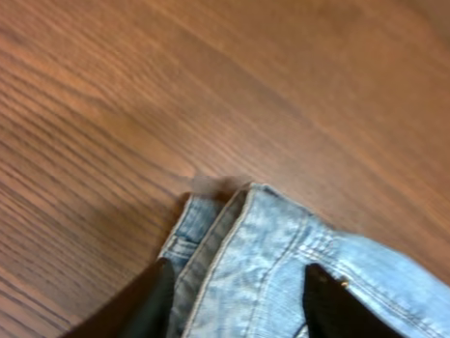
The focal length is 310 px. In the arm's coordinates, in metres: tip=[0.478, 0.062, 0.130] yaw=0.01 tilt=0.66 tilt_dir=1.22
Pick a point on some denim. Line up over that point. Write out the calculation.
Denim: at (241, 246)
Going straight down, the gripper lands at: (190, 239)
Error right in the picture ≈ 0.035 m
Error up in the picture ≈ -0.004 m
Picture right, in the arm's axes = (cos(yaw), sin(yaw)) = (cos(0.01), sin(0.01)) = (1.000, 0.010)
Picture up, in the arm's axes = (-sin(yaw), cos(yaw)) = (-0.010, 1.000)
Move = error right × picture right + error up × picture up = 0.035 × (1.000, 0.010) + (-0.004) × (-0.010, 1.000) = (0.035, -0.004) m
New position = tip + move = (0.478, 0.062) + (0.035, -0.004) = (0.513, 0.058) m
Distance to move = √(0.035² + (-0.004)²) = 0.035 m
Already lined up (within 0.02 m)? 0.035 ≥ 0.02, so no
